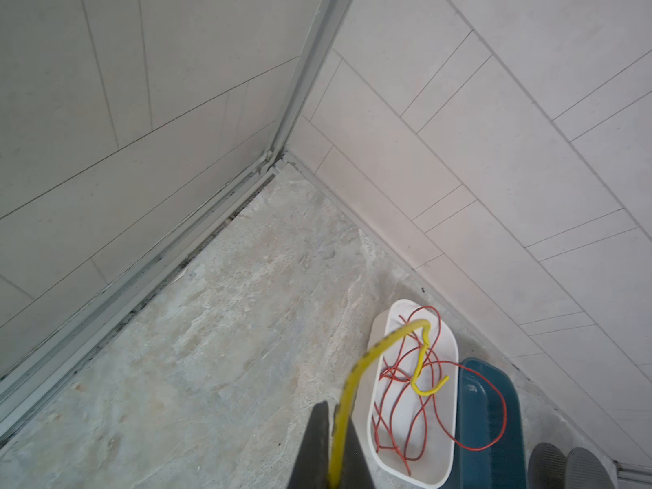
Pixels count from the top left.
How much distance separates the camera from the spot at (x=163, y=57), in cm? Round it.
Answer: Around 23 cm.
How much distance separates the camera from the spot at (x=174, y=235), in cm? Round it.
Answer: Around 43 cm.
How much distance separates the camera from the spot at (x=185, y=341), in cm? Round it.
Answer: Around 35 cm.
